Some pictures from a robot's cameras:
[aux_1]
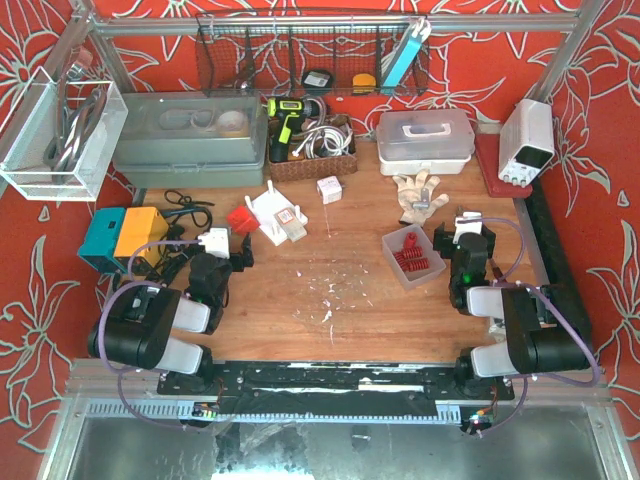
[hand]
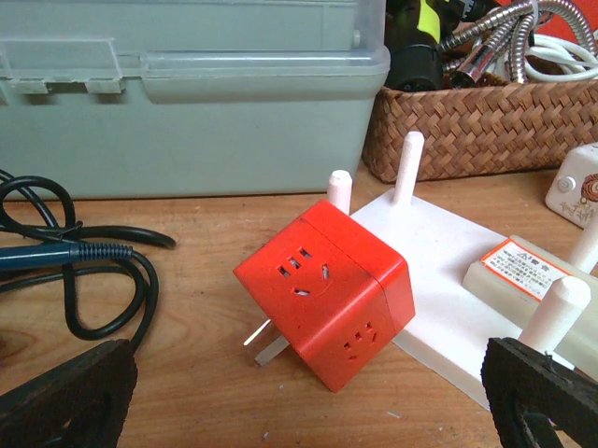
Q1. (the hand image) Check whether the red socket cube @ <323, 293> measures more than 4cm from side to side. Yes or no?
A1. yes

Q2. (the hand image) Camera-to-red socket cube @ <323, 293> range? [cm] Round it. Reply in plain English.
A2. The distance between the lens and the red socket cube @ <323, 293> is 15cm.

